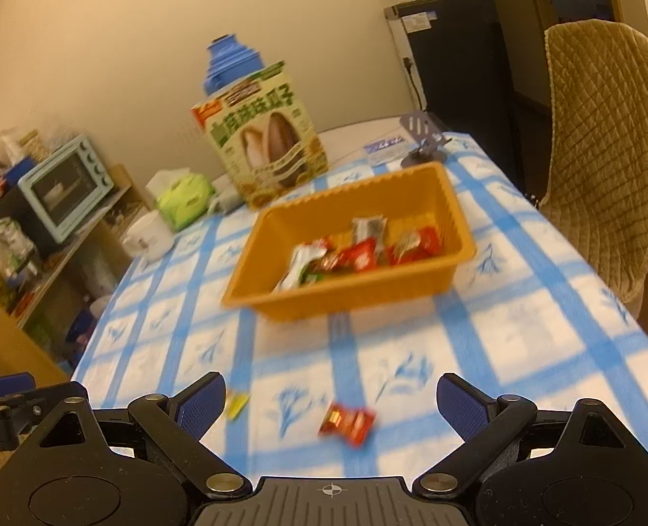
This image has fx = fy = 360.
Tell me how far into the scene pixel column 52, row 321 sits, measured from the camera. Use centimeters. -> ~119.8 centimeters
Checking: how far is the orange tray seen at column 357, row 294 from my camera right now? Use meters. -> ~0.381 meters
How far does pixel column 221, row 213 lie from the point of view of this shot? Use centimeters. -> ~78.3 centimeters
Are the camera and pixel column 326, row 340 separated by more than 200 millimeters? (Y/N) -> Y
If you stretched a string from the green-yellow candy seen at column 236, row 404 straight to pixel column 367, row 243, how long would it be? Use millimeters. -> ~237 millimeters
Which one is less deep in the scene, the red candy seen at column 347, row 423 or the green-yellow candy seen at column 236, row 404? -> The red candy
